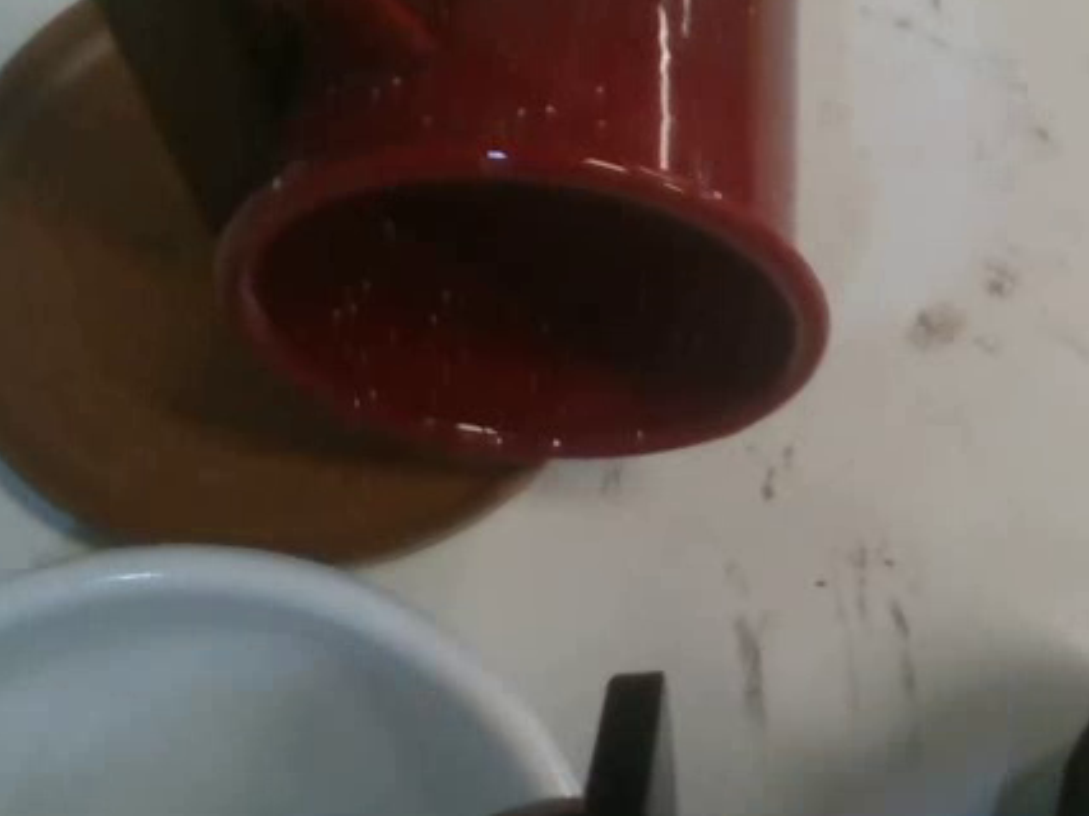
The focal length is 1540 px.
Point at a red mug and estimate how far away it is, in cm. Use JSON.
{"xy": [513, 248], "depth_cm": 31.7}
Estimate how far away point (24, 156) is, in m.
0.34
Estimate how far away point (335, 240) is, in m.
0.29
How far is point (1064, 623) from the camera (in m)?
0.34
